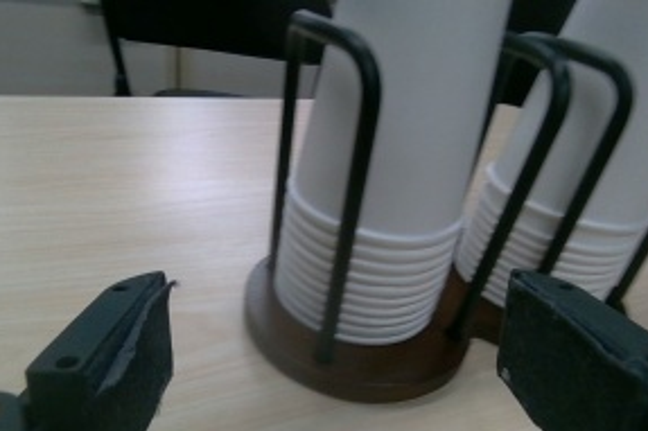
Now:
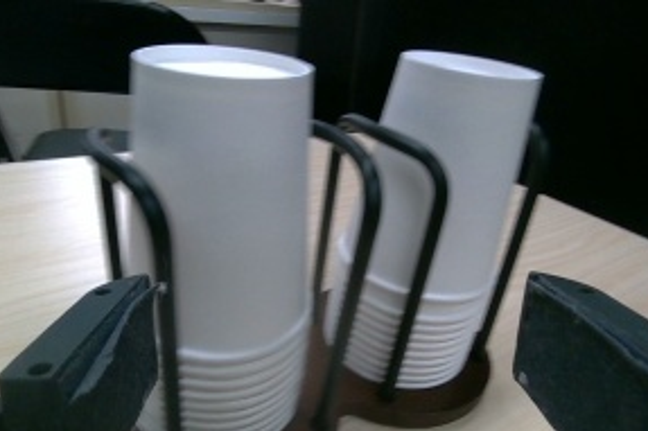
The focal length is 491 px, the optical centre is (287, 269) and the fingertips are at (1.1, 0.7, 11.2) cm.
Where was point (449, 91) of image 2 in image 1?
out of view
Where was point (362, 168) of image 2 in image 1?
[552, 70]
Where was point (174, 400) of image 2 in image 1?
[340, 281]
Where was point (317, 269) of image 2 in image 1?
[466, 188]
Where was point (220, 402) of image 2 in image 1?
[377, 286]
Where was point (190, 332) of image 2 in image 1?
[365, 211]
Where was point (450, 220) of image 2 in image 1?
[623, 141]
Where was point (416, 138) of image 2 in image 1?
[605, 50]
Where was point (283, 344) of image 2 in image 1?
[442, 238]
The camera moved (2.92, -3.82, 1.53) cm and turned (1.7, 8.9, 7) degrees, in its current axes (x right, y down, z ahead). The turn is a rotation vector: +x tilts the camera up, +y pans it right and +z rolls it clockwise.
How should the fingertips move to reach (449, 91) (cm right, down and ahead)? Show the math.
In image 1: out of view, so can't triangulate
Depth by eye ≈ 17.6 cm
Right of the camera = (x − centre x) × depth / focal length = (449 − 287) × 17.6 / 491 = 5.8 cm
Down from the camera = (y − centre y) × depth / focal length = (91 − 269) × 17.6 / 491 = -6.4 cm
From the fingertips = (right, down, depth) − fingertips = (5.8, -6.4, 17.6) − (1.1, 0.7, 11.2) = (4.7, -7.1, 6.4) cm
Is that point where the fingertips would close? no
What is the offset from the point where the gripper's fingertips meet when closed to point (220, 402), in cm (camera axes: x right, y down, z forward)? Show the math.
In image 1: (377, 286)
Lens distortion: small
Without the rotation = (377, 286) rotated by (-1.7, -8.9, -7) degrees = (302, 294)
Shift in y = 294 − 402 = -108 px
Pixels from centre = 294 − 269 = 25 px
Depth = (focal length × move down − pixels from centre × move ahead) / shift = (491 × (-3.82) − 25 × 1.53) / (-108) = (-1875.62 − 38.25) / (-108) = -1913.87 / (-108) = 17.7 cm
Right of the camera = (x − centre x) × depth / focal length = (220 − 287) × 17.7 / 491 = -2.4 cm
Down from the camera = (y − centre y) × depth / focal length = (402 − 269) × 17.7 / 491 = 4.8 cm
From the fingertips = (right, down, depth) − fingertips = (-2.4, 4.8, 17.7) − (1.1, 0.7, 11.2) = (-3.5, 4.1, 6.5) cm
Is that point where the fingertips would close? no
